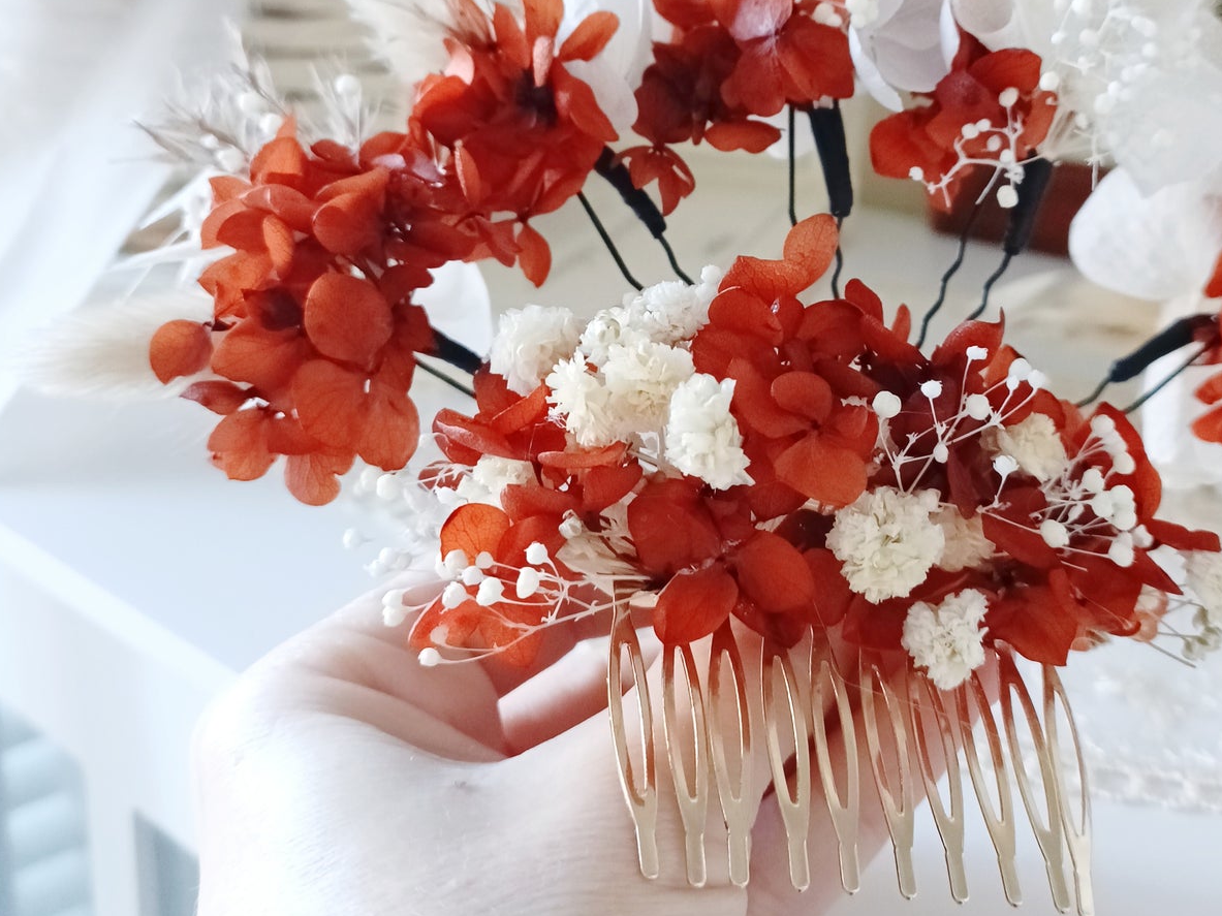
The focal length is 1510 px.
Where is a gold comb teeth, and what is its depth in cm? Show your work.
Position in the image: (831, 747)
Opposite edges: (612, 722), (1086, 794)
Size in the image = √((1086 - 612)² + (794 - 722)²) = 479 px
True size ≈ 6.0 cm
Distance from the camera = focal length · true size / size in the image = 1510 · 6.0 / 479 = 18.9 cm
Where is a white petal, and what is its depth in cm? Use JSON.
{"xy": [1155, 232], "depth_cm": 24.6}
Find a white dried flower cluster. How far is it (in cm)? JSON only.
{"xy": [1109, 20], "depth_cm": 19.5}
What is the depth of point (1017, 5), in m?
0.200
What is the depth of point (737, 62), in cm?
20.5
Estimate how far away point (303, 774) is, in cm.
18.4
